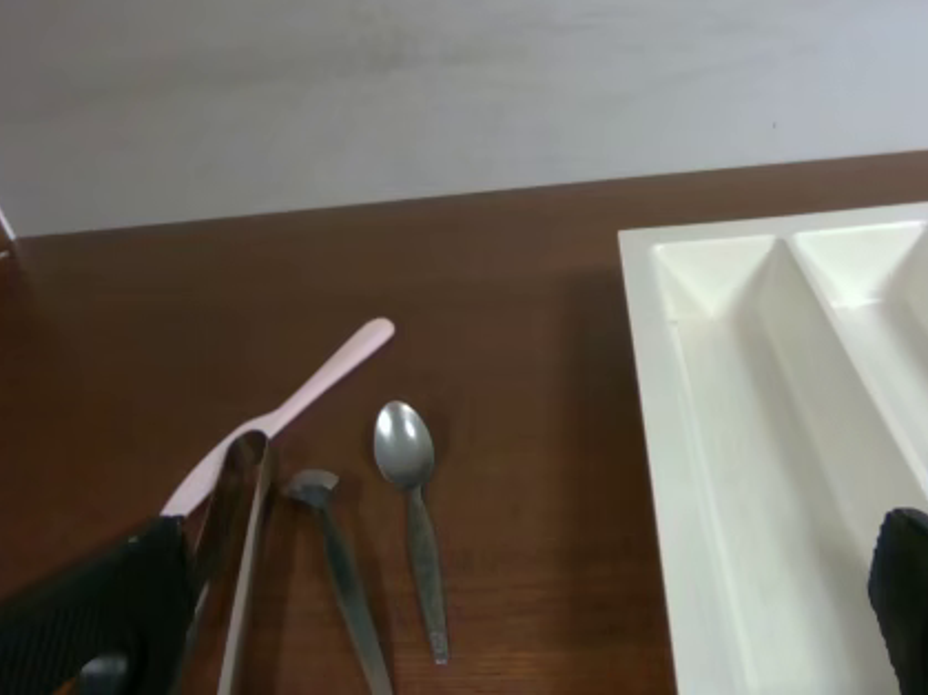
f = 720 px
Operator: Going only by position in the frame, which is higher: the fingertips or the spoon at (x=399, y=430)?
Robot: The spoon at (x=399, y=430).
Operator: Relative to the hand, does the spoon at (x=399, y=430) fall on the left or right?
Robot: Left.
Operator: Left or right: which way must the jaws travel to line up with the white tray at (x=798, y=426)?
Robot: Right.
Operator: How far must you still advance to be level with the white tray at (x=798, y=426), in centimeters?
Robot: 21.1 cm.
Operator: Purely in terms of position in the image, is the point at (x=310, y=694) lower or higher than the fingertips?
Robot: Lower.
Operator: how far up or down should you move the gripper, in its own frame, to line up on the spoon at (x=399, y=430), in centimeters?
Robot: Down: 12.8 cm.
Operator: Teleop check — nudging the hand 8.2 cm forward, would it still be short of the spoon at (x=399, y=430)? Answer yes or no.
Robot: Yes.
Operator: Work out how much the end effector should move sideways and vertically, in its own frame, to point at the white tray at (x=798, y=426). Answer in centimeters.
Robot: Right: 12.4 cm; down: 13.4 cm.
